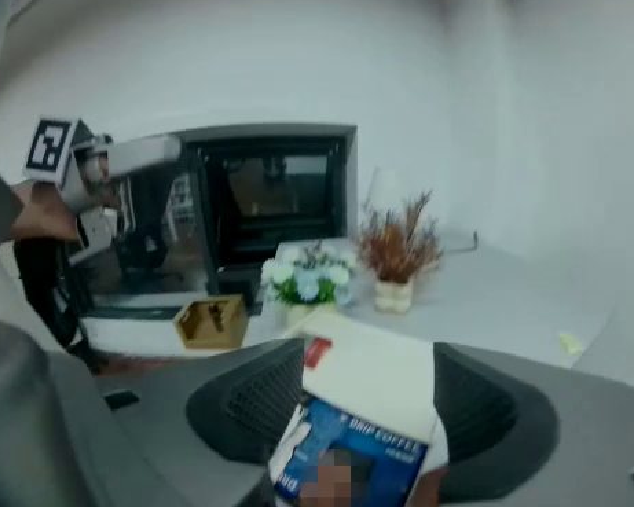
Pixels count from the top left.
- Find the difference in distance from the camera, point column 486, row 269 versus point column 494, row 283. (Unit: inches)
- It's 3.5 inches deeper.
